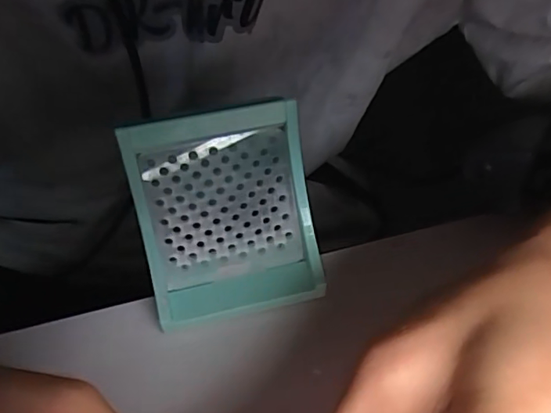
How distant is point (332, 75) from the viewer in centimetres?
35.4

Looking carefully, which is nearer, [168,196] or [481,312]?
[481,312]

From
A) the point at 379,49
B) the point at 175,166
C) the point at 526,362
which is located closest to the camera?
the point at 526,362

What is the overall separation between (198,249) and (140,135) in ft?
0.19

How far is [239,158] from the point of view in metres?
0.23

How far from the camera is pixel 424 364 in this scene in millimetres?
130

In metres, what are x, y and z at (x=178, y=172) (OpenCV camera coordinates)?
(-0.043, -0.015, 0.232)

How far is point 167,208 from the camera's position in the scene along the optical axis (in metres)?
0.23

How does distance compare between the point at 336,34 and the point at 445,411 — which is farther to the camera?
the point at 336,34

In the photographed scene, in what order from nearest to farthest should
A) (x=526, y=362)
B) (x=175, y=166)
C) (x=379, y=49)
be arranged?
1. (x=526, y=362)
2. (x=175, y=166)
3. (x=379, y=49)

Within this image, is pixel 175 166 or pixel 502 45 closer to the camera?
pixel 175 166

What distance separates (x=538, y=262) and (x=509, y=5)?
0.732 feet

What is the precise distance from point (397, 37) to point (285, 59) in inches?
3.73

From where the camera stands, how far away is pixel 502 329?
12.8 cm

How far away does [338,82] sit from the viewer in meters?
0.35

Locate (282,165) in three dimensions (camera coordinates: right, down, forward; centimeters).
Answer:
(0.3, -1.9, 24.0)

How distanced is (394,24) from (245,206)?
153 millimetres

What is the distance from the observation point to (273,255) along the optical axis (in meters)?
0.25

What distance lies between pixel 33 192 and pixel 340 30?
0.980ft

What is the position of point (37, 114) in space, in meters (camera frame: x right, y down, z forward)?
(-0.175, -0.068, 0.392)

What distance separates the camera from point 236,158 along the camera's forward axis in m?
0.23

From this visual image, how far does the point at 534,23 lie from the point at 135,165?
9.63 inches

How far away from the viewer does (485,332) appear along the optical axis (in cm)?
13.0
